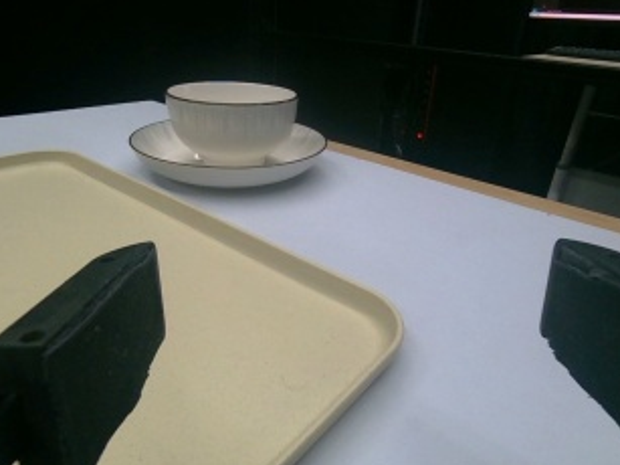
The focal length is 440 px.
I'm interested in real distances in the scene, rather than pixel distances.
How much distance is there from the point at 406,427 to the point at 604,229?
28.7 cm

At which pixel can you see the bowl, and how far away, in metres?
[233, 116], 0.351 metres

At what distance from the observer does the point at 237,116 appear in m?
0.351

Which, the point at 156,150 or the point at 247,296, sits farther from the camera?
the point at 156,150

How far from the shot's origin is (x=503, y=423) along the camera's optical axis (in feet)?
0.573

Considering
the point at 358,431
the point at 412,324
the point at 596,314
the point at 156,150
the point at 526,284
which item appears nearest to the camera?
the point at 596,314

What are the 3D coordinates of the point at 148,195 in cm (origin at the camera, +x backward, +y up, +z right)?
(-32.9, 2.8, -12.1)

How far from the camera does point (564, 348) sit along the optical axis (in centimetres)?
8.6

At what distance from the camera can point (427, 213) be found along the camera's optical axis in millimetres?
360

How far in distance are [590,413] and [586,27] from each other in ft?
5.327

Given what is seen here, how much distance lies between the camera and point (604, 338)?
74 millimetres

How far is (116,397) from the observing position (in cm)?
7.5

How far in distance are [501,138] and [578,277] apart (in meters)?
1.770

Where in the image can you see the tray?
(39,221)

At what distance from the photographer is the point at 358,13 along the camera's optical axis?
137.9 cm

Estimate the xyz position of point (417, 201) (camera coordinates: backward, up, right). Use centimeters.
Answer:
(-38.3, 2.7, 9.4)

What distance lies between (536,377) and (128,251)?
0.621 feet

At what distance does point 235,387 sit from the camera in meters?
0.180

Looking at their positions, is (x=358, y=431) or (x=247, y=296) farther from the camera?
(x=247, y=296)
